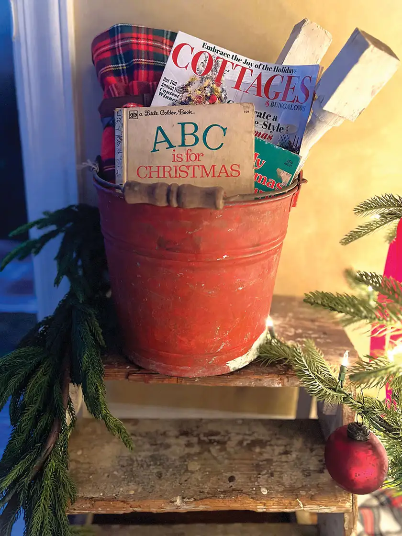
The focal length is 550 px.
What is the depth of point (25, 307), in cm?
101.3
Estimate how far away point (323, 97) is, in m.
0.660
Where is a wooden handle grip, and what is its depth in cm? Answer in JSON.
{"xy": [174, 195], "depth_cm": 62.0}
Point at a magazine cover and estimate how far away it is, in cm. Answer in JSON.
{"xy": [241, 84], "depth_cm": 74.3}
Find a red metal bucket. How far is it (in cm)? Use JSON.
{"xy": [193, 279], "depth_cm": 69.9}
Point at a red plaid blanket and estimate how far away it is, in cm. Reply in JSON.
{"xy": [128, 74], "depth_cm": 77.9}
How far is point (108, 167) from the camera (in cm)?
77.0
